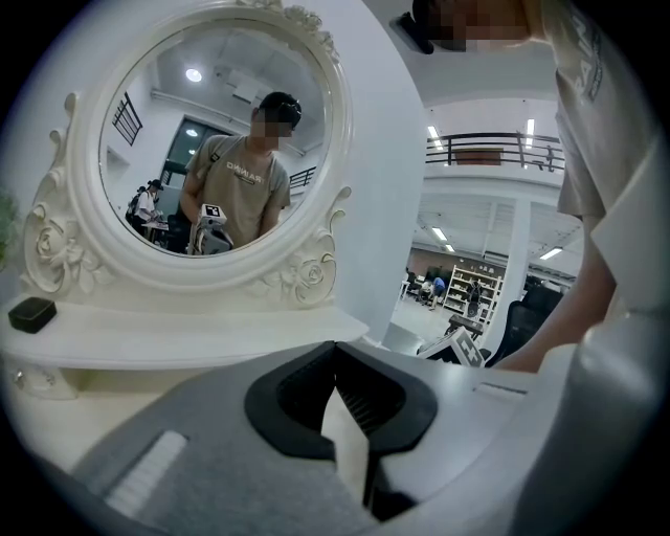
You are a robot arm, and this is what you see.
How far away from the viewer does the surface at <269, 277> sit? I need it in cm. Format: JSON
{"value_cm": 30.9}
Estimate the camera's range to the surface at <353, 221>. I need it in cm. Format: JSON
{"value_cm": 45.9}
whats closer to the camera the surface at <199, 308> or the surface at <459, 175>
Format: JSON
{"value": "surface at <199, 308>"}
